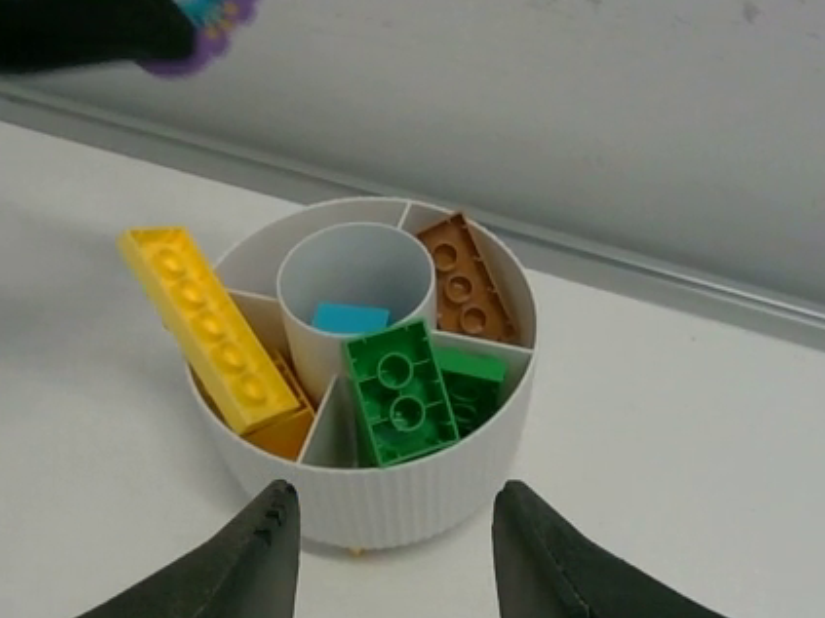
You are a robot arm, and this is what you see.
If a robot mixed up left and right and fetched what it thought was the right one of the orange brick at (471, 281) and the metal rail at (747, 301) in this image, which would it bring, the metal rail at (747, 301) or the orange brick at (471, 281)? the orange brick
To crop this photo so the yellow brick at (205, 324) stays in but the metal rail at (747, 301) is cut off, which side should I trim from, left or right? right
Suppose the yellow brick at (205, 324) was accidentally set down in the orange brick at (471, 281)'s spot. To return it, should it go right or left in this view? left
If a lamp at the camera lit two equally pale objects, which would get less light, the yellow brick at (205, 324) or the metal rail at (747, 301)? the metal rail
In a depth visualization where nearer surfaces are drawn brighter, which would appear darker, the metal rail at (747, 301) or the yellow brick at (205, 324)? the metal rail
